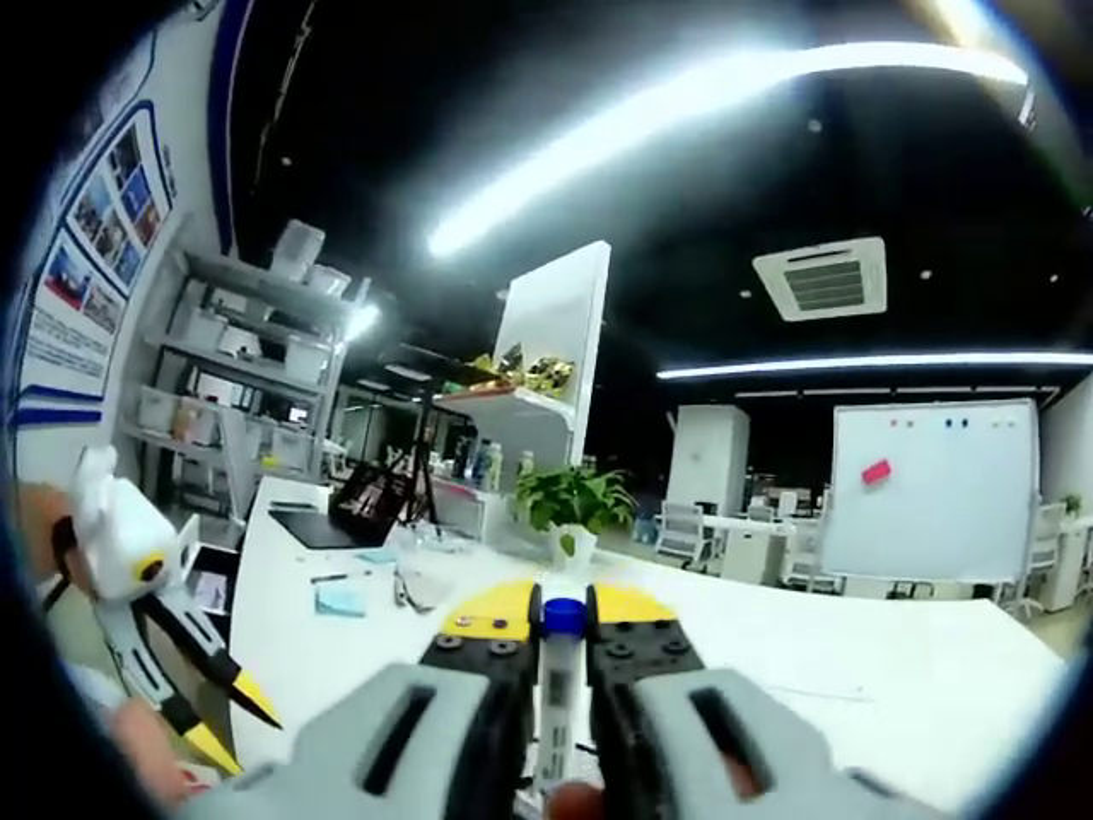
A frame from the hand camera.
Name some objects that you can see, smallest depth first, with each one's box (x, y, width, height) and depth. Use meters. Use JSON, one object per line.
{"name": "blue sticky note", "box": [314, 583, 51, 35], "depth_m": 0.418}
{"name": "blue sticky note", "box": [355, 545, 41, 19], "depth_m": 0.742}
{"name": "green potted plant", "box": [516, 466, 119, 103], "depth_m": 0.958}
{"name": "plastic bottle", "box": [483, 442, 21, 50], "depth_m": 1.276}
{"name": "clear plastic storage bin", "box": [270, 220, 54, 62], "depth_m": 1.788}
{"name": "clear plastic storage bin", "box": [285, 335, 45, 49], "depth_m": 1.858}
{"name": "white office chair", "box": [780, 519, 64, 75], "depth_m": 2.486}
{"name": "white office chair", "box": [654, 502, 60, 70], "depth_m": 3.179}

